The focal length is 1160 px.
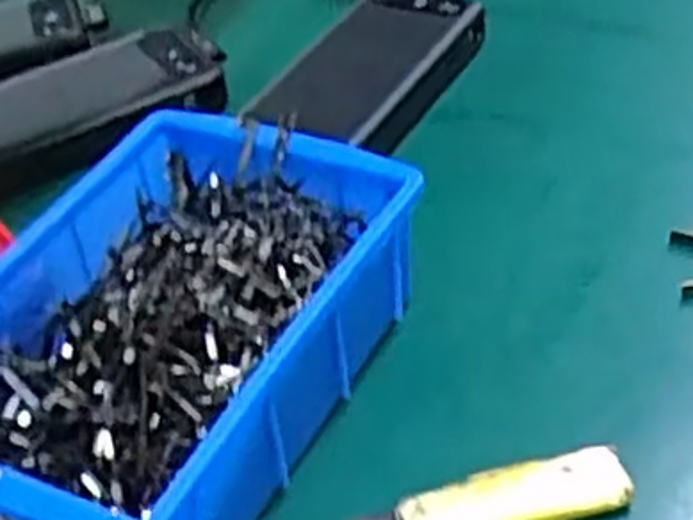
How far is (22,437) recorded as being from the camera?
0.429 m

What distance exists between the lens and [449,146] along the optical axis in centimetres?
58.7

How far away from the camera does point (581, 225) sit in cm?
54.0

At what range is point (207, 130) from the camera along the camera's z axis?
514 mm

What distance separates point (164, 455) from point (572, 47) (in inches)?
14.24

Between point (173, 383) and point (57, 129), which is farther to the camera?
point (57, 129)

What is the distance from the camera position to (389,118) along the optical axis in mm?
611

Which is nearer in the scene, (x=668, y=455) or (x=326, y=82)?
(x=668, y=455)

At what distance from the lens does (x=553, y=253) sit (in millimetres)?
526

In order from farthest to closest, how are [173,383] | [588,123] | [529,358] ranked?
1. [588,123]
2. [529,358]
3. [173,383]

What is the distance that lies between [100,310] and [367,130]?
0.217 m

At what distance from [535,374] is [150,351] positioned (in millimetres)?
153

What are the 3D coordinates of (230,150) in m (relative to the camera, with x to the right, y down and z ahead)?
(-0.051, -0.048, 0.508)

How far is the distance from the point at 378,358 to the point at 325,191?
0.241 feet

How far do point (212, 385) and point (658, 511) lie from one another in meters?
0.164

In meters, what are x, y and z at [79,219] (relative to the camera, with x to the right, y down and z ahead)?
(-0.112, -0.017, 0.487)

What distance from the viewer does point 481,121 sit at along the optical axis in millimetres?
606

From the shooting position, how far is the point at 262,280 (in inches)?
17.42

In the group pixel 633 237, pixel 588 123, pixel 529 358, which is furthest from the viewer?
pixel 588 123

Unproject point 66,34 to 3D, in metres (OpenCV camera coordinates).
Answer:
(-0.167, -0.135, 0.692)

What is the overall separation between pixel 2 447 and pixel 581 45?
391 millimetres

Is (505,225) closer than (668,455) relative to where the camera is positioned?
No

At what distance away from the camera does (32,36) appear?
0.691 m
